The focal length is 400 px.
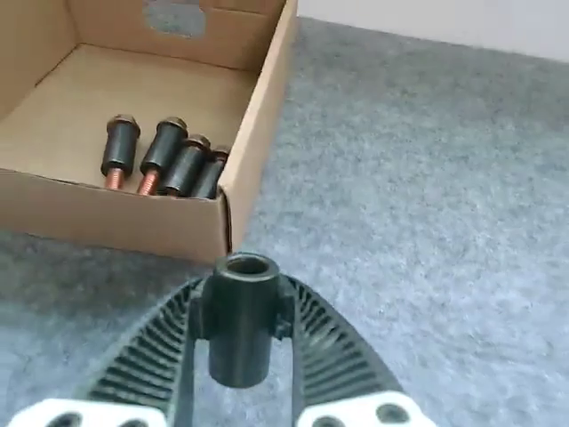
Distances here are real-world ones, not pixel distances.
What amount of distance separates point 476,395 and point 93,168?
10.24 inches

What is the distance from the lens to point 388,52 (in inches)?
14.76

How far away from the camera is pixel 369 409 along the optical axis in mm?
76

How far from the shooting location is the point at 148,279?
0.724ft

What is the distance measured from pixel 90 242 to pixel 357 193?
6.49 inches

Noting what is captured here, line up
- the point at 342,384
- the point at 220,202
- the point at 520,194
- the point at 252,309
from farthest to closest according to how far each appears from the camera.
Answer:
the point at 520,194 → the point at 220,202 → the point at 252,309 → the point at 342,384

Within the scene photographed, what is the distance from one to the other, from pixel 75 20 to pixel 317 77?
208 millimetres

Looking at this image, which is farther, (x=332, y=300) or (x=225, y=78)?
(x=225, y=78)

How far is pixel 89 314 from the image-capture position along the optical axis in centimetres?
20.7

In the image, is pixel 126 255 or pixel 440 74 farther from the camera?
pixel 440 74

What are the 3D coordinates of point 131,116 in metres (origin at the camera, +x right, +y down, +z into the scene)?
(-0.109, -0.066, 0.273)

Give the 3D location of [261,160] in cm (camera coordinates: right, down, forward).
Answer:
(-1.9, -3.4, 25.8)

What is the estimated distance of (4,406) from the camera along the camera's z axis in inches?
6.98

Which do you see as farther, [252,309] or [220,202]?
[220,202]

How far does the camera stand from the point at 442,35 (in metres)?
0.386

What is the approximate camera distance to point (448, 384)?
0.193 metres

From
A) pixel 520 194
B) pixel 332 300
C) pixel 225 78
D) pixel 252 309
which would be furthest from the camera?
pixel 225 78

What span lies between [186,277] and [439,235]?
15.3cm

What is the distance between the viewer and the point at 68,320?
8.04 inches

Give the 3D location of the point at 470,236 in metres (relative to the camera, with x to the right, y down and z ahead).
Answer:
(0.110, 0.014, 0.248)

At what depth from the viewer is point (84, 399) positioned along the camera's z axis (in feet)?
0.251

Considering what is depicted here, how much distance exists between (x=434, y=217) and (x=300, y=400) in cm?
19.9

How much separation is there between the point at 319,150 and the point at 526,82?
0.683 ft
